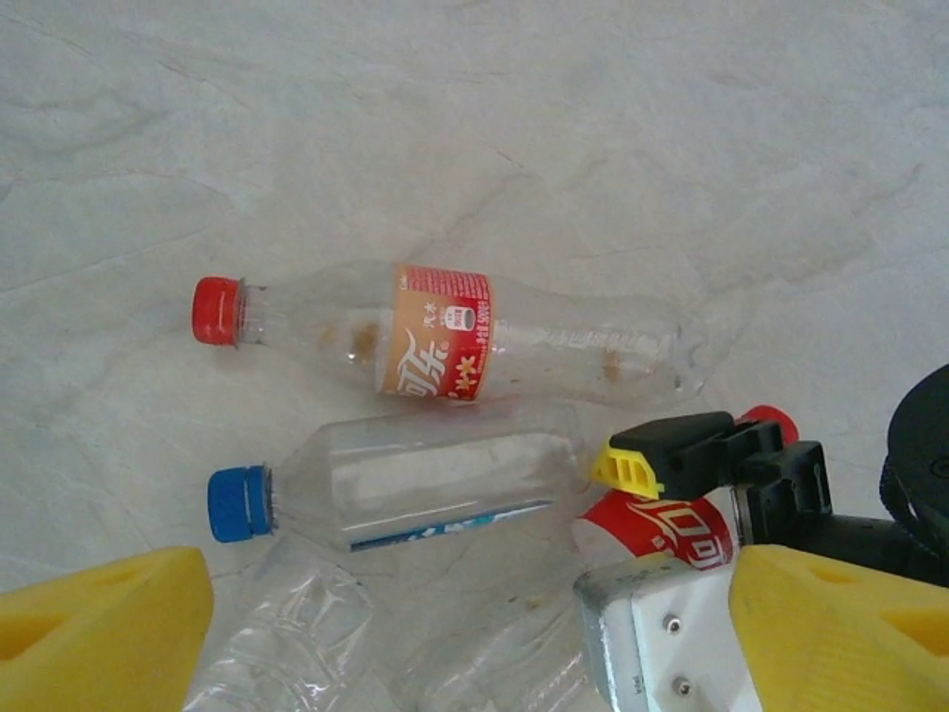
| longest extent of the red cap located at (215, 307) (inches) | 1.2 |
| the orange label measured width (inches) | 1.7 |
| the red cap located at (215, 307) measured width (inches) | 0.7 |
